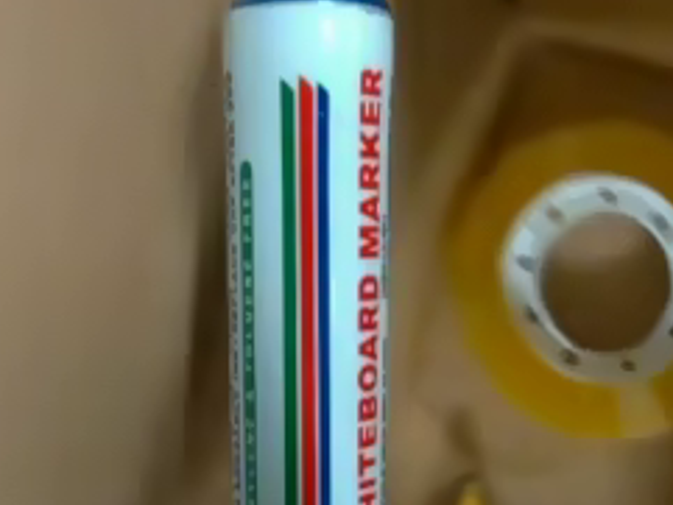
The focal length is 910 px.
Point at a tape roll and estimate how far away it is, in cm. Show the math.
Position in the image: (612, 168)
Edge pixels: (567, 130), (658, 432)
Size in the image = √((658 - 567)² + (432 - 130)²) = 315 px
Actual size ≈ 5.7 cm
Depth = focal length × actual size / size in the image = 910 × 5.7 / 315 = 16.5 cm
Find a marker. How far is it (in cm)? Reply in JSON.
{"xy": [308, 26], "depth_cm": 7.6}
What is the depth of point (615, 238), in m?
0.175
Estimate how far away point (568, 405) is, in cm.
16.7
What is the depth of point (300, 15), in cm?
7.6
